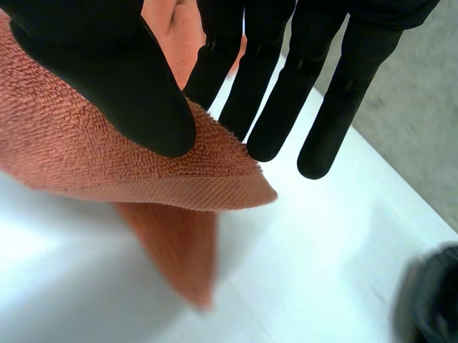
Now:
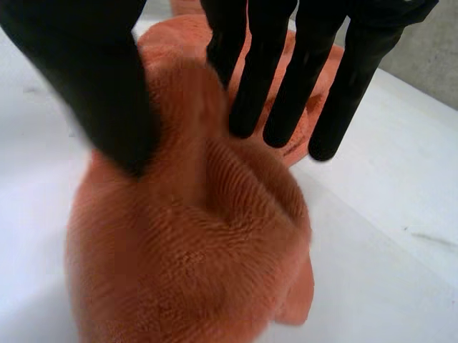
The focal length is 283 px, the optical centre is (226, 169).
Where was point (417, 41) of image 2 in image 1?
[333, 56]
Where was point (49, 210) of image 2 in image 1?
out of view
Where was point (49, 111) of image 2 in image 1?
out of view
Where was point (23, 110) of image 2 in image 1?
out of view
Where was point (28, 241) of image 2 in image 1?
out of view
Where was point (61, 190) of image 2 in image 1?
out of view
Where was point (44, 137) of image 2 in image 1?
out of view
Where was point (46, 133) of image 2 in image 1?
out of view
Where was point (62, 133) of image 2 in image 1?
out of view
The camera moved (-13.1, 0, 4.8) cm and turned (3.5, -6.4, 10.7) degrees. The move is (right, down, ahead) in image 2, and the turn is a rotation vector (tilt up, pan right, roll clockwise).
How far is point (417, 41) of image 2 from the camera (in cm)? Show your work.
Same point in image 1: (333, 56)
Lens distortion: small
Without the rotation = (333, 56) rotated by (-3.5, 6.4, -10.7) degrees = (345, 50)
Disparity in x = 345 - 417 = -72 px
Pixels from centre = 345 - 226 = 119 px
Depth = (focal length * move right - pixels from centre * move ahead) / disparity = (283 * (-13.1) - 119 * 4.8) / (-72) = (-3707.3 - 571.2) / (-72) = -4278.5 / (-72) = 59.4 cm
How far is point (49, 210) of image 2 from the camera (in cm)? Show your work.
Same point in image 1: out of view, so can't triangulate
Depth ~ 18.5 cm
